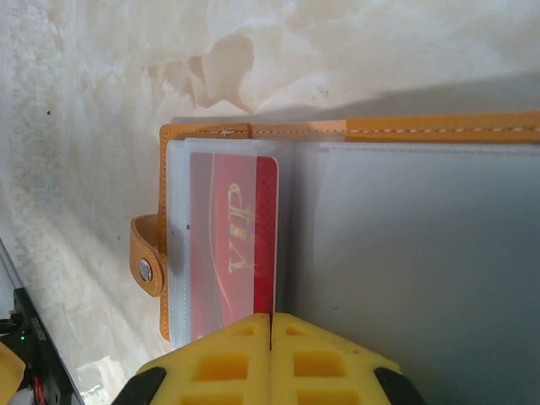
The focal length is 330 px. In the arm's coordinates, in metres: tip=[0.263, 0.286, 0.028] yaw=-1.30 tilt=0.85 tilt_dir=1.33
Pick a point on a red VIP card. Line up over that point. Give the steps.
Red VIP card: pixel (233, 187)
Going straight down, the gripper lands at: (311, 313)
Gap right in the image ≈ -0.014 m
Gap up in the image ≈ 0.040 m
Image right, in the arm's axes = (cos(yaw), sin(yaw)) = (cos(-1.30), sin(-1.30)) = (0.267, -0.964)
Image up, in the arm's axes = (-sin(yaw), cos(yaw)) = (0.964, 0.267)
Move = gap right × image right + gap up × image up = -0.014 × (0.267, -0.964) + 0.040 × (0.964, 0.267) = (0.035, 0.024) m
Goal = tip + move = (0.263, 0.286) + (0.035, 0.024) = (0.298, 0.310) m
Length of the move = √(0.035² + 0.024²) = 0.042 m
Lined up before the move (within 0.02 m)? 0.042 ≥ 0.02, so no
